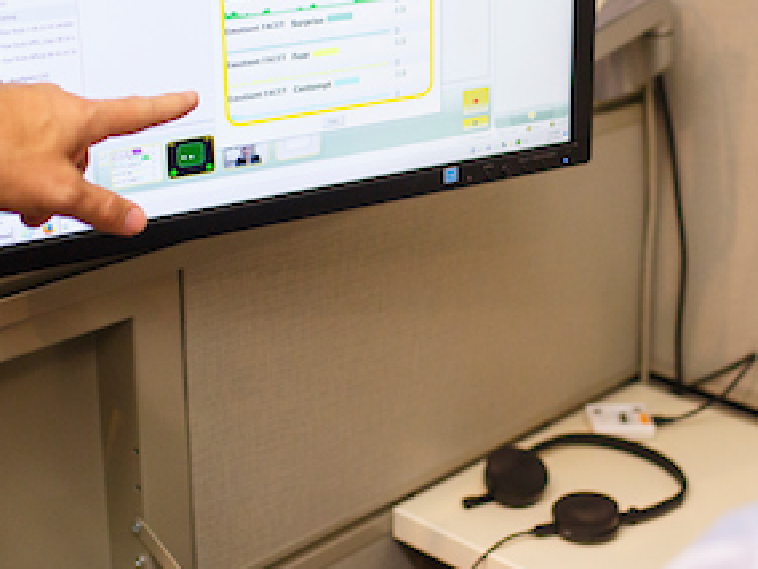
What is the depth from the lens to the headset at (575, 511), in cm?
123.9
